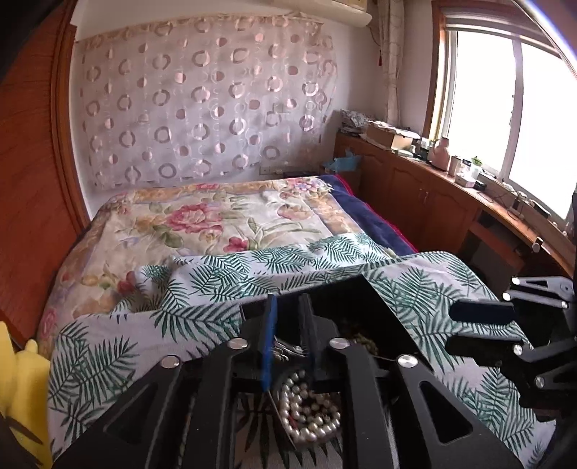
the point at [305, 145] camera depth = 6.3 ft
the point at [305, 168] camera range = 6.8 ft
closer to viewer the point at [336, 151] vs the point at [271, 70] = The point at [271, 70]
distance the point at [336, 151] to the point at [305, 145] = 1.1 ft
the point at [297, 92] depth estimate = 5.2 ft
